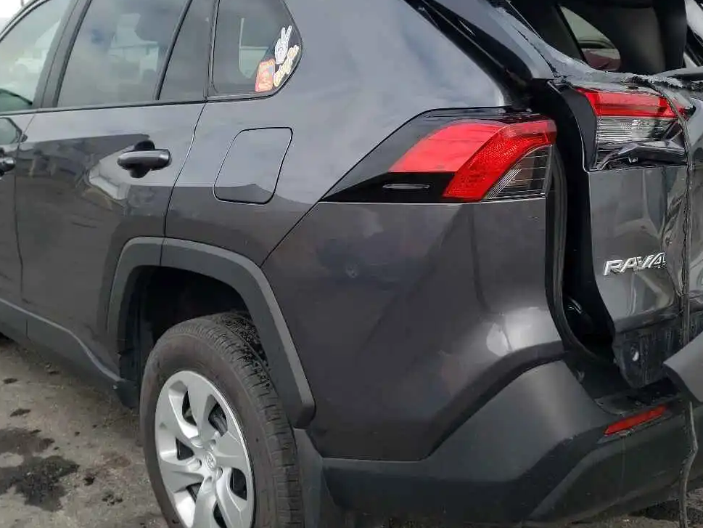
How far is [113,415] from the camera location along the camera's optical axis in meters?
3.87

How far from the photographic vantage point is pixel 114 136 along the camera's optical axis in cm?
280

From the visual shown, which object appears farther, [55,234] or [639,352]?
[55,234]

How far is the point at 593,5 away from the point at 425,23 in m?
0.82

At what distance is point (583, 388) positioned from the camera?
6.38 ft

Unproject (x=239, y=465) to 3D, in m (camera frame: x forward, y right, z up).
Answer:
(2.33, -0.30, -0.54)

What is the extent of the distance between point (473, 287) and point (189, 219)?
34.8 inches

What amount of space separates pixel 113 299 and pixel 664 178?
170cm

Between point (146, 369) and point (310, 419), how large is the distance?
762 millimetres

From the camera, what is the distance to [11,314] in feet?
11.8

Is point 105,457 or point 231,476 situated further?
point 105,457

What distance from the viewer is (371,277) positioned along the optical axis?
1.96 meters

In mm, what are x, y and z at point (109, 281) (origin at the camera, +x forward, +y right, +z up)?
(2803, -780, -56)

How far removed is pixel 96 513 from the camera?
3.02m

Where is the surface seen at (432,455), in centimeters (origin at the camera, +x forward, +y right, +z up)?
(199, 18, -43)

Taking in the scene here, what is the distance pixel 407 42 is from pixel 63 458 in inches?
91.1

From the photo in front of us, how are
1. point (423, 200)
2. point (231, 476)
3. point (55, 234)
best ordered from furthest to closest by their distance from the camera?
point (55, 234) > point (231, 476) > point (423, 200)

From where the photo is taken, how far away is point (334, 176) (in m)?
2.01

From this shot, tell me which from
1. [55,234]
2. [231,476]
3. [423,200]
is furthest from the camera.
[55,234]

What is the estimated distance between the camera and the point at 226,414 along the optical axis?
2.35 meters

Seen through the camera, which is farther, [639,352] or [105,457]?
[105,457]

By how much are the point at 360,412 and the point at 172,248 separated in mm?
781

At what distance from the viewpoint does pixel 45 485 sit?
10.6ft
